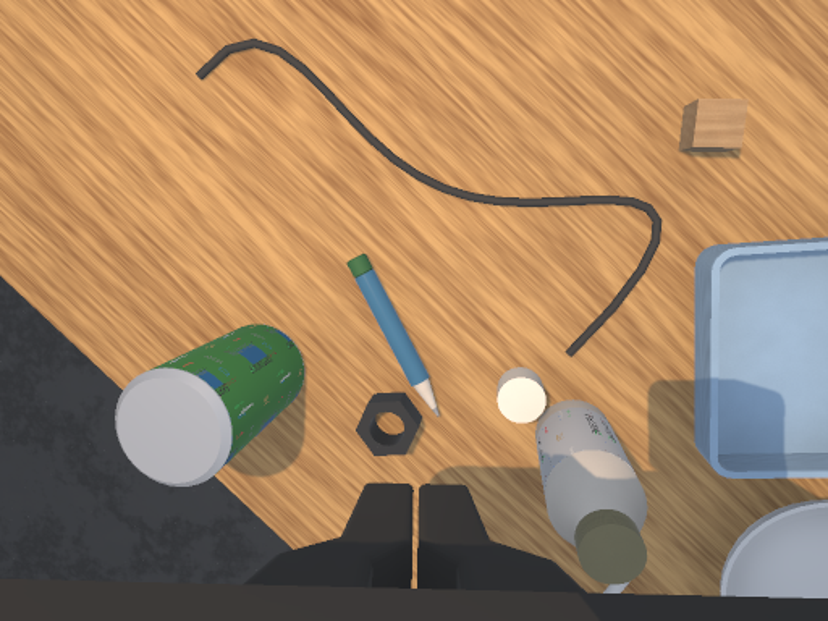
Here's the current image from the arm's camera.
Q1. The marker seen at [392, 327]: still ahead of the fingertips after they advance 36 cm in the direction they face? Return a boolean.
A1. false

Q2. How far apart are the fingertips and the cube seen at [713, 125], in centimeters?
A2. Close to 30.5 cm.

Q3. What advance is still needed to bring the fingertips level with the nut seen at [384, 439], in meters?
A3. 0.279 m or so.

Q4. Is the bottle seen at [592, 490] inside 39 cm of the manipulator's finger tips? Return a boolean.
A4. true

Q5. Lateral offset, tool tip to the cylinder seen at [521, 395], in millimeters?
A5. 66 mm right, roughly.

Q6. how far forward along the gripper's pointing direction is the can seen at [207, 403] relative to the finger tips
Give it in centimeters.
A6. Close to 17.3 cm.

